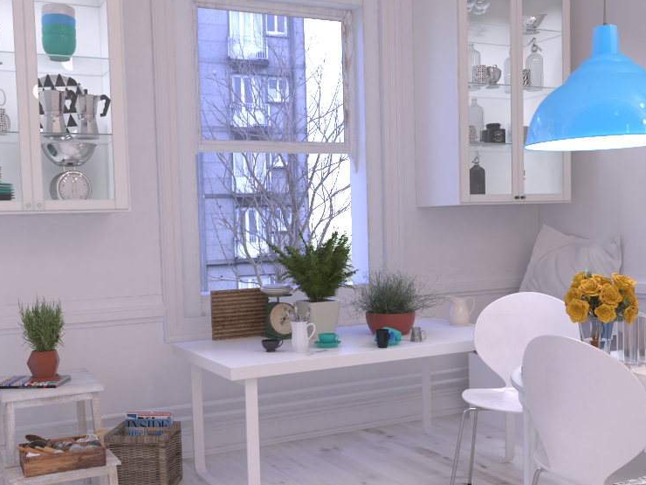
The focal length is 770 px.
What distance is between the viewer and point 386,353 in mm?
3263

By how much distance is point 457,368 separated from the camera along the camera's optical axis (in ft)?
15.3

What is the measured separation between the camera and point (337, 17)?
4.47 metres

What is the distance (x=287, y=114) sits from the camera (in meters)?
4.32

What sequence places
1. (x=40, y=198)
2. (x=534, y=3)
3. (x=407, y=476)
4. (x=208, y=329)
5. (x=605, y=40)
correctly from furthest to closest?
(x=534, y=3)
(x=208, y=329)
(x=407, y=476)
(x=40, y=198)
(x=605, y=40)

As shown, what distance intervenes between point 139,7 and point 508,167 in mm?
2144

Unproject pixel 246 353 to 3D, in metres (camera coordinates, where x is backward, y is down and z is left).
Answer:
(-3.25, 0.47, 0.32)

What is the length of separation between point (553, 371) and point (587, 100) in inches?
39.3

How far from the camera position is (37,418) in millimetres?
3540

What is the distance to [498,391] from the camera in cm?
325

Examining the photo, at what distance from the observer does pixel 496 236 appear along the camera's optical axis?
4861 millimetres

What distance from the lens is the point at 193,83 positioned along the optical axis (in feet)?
13.3

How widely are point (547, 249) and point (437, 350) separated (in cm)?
168

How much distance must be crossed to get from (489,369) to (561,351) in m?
2.34

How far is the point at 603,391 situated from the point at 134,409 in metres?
2.46

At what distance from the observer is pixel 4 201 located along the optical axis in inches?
122

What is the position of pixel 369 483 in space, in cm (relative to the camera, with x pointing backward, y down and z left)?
(-341, 107, -21)

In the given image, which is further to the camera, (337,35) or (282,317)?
(337,35)

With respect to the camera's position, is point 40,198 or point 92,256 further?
point 92,256

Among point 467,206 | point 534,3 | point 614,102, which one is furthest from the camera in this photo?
point 467,206

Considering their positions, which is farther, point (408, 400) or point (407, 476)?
point (408, 400)

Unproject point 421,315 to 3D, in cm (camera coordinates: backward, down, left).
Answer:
(-460, 43, -58)

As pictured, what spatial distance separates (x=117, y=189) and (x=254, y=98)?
1178 millimetres
